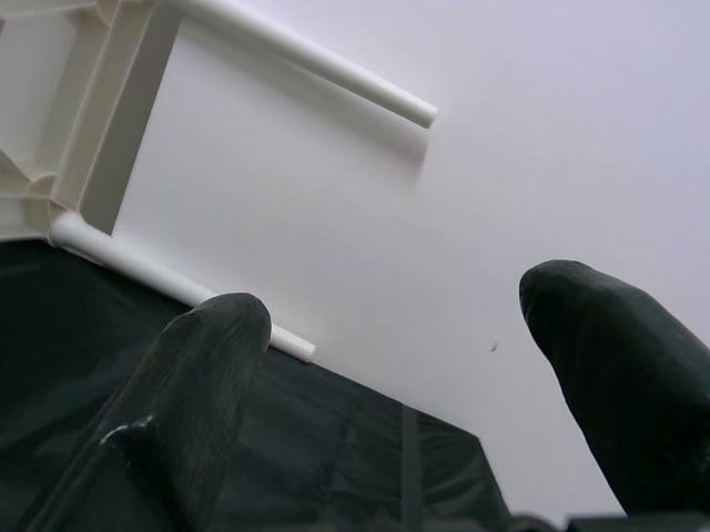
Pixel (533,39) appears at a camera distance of 524 mm.
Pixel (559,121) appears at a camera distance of 534 mm.
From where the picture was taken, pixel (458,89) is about 538 mm away.
